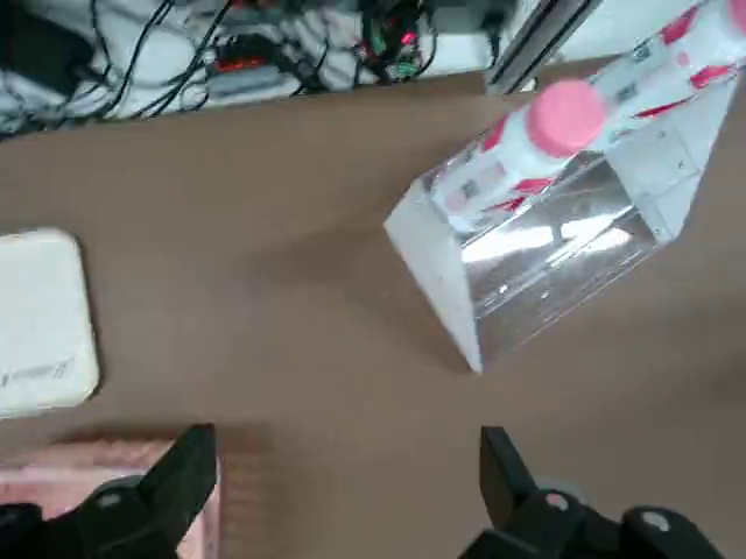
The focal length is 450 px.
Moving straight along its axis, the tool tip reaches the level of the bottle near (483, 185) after 7 in.
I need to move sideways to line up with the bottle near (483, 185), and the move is 3 in to the right.
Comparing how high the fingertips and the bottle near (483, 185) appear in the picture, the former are lower.
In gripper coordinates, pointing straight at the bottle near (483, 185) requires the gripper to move up.
